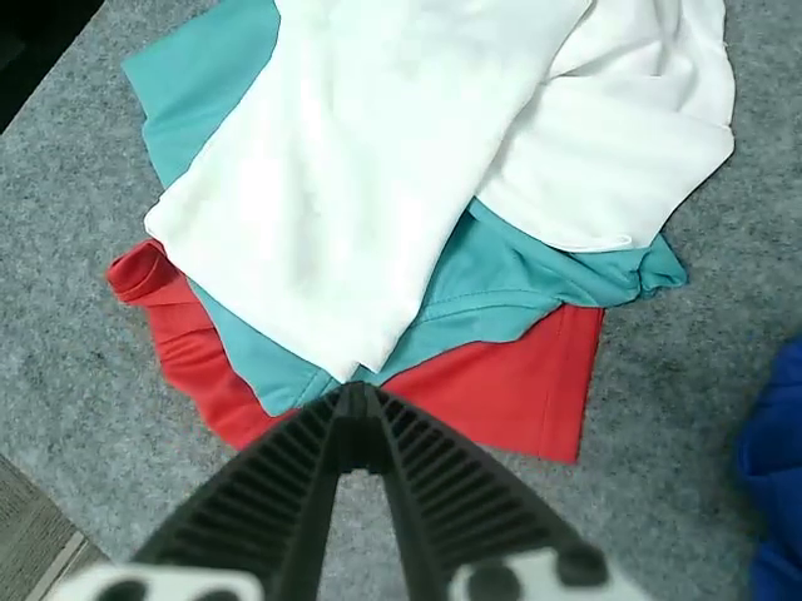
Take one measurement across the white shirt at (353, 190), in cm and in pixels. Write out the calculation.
Physical size ≈ 25.2 cm
Edges: (167, 190), (689, 190)
Size in the image = 689 - 167 = 522 px
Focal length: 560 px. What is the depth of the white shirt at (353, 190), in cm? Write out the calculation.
Distance = focal length × physical size / size in the image = 560 × 25.2 / 522 = 27.0 cm
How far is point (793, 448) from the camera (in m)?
0.23
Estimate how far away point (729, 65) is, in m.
0.29
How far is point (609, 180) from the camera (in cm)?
26.8
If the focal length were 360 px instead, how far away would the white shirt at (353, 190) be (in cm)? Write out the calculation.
Distance = focal length × physical size / size in the image = 360 × 25.2 / 522 = 17.4 cm
